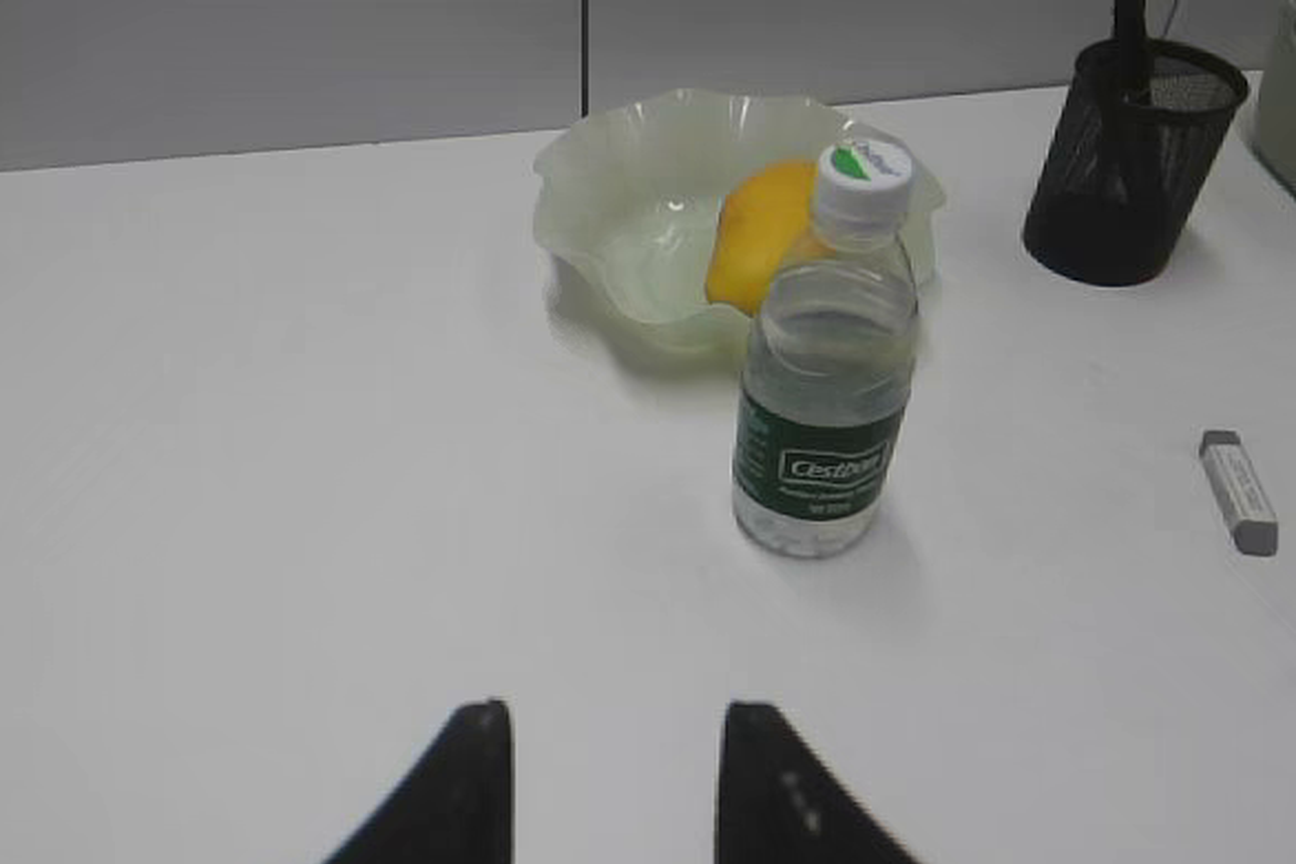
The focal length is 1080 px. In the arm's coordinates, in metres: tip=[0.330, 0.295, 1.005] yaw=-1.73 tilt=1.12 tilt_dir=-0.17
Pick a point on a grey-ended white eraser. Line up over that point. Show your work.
Grey-ended white eraser: pixel (1230, 469)
Spot straight below the gripper: below the image
Gap right in the image ≈ 0.278 m
Gap up in the image ≈ 0.276 m
Image right, in the arm's axes = (cos(yaw), sin(yaw)) = (cos(-1.73), sin(-1.73)) = (-0.159, -0.987)
Image up, in the arm's axes = (-sin(yaw), cos(yaw)) = (0.987, -0.159)
Move = gap right × image right + gap up × image up = 0.278 × (-0.159, -0.987) + 0.276 × (0.987, -0.159) = (0.228, -0.318) m
Target = tip + move = (0.330, 0.295) + (0.228, -0.318) = (0.558, -0.023) m
Distance to move = √(0.228² + (-0.318)²) = 0.391 m
Already lined up (within 0.02 m)? 0.391 ≥ 0.02, so no
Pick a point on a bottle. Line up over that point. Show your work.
Bottle: pixel (826, 381)
Spot straight below the gripper: below the image
Gap right in the image ≈ 0.083 m
Gap up in the image ≈ 0.235 m
Image right, in the arm's axes = (cos(yaw), sin(yaw)) = (cos(-1.73), sin(-1.73)) = (-0.159, -0.987)
Image up, in the arm's axes = (-sin(yaw), cos(yaw)) = (0.987, -0.159)
Move = gap right × image right + gap up × image up = 0.083 × (-0.159, -0.987) + 0.235 × (0.987, -0.159) = (0.219, -0.119) m
Target = tip + move = (0.330, 0.295) + (0.219, -0.119) = (0.549, 0.176) m
Distance to move = √(0.219² + (-0.119)²) = 0.249 m
Already lined up (within 0.02 m)? 0.249 ≥ 0.02, so no
